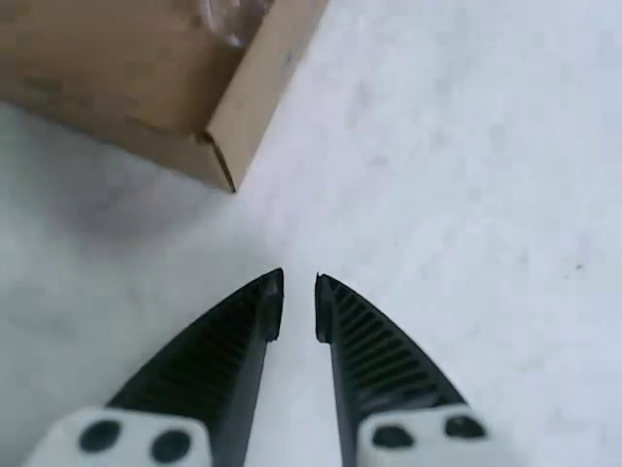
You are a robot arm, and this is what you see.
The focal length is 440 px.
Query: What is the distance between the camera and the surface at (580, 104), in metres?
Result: 0.184
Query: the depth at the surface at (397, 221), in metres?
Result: 0.168
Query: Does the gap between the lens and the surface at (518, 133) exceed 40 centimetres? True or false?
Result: false
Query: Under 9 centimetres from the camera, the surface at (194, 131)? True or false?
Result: false
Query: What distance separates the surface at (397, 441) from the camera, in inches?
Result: 2.9
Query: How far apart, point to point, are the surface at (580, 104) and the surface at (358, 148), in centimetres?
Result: 9.7
